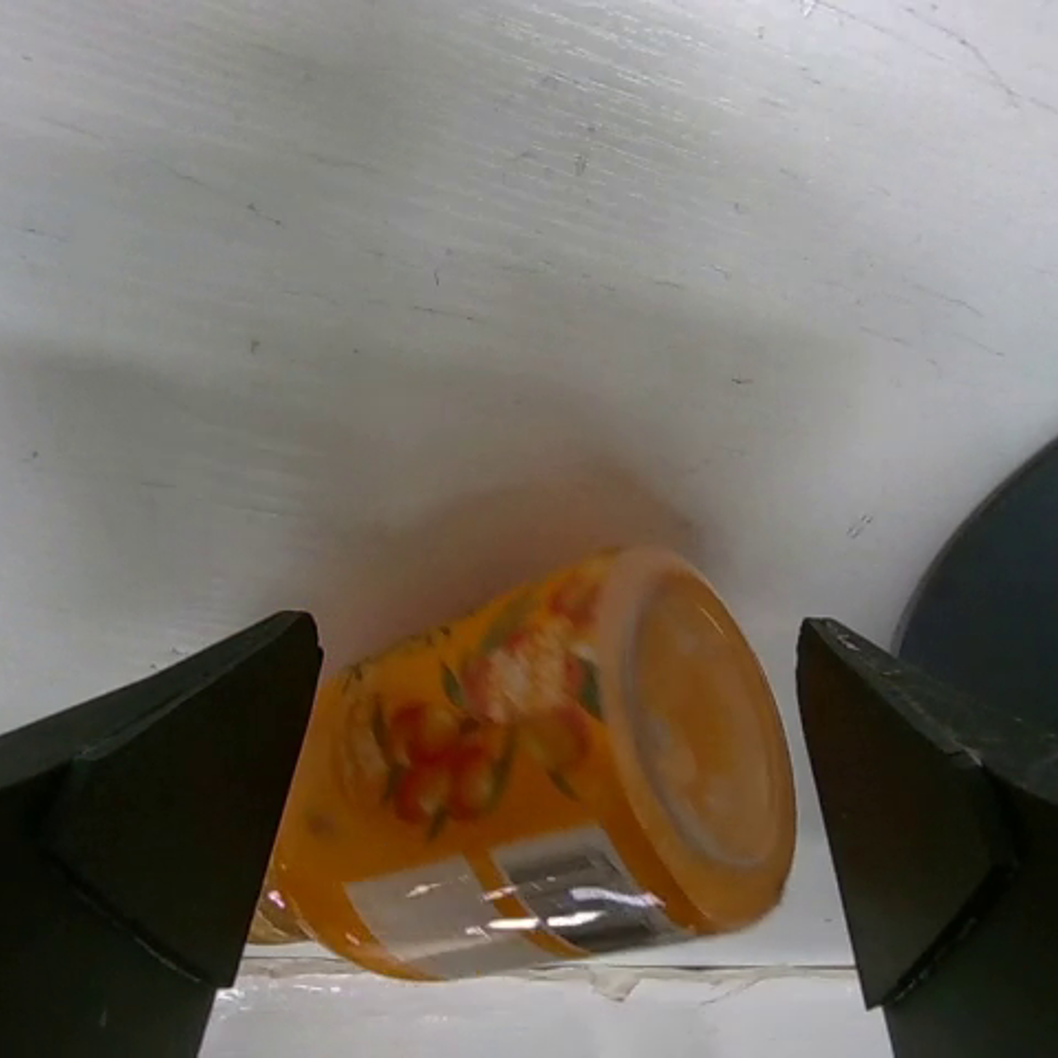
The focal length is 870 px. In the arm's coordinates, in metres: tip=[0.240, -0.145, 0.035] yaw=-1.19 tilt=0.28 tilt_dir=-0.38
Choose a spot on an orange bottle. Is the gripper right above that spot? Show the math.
Orange bottle: pixel (547, 781)
Going straight down, the gripper lands at: (551, 634)
Offset right in the picture ≈ -0.006 m
Offset up in the picture ≈ 0.001 m
Picture right, in the arm's axes = (cos(yaw), sin(yaw)) = (cos(-1.19), sin(-1.19)) = (0.372, -0.928)
Picture up, in the arm's axes = (-sin(yaw), cos(yaw)) = (0.928, 0.372)
Move = offset right × picture right + offset up × picture up = -0.006 × (0.372, -0.928) + 0.001 × (0.928, 0.372) = (-0.001, 0.006) m
Target = tip + move = (0.240, -0.145) + (-0.001, 0.006) = (0.239, -0.139) m
Length of the move = √((-0.001)² + 0.006²) = 0.006 m
Lined up (within 0.02 m)? 0.006 < 0.02, so yes
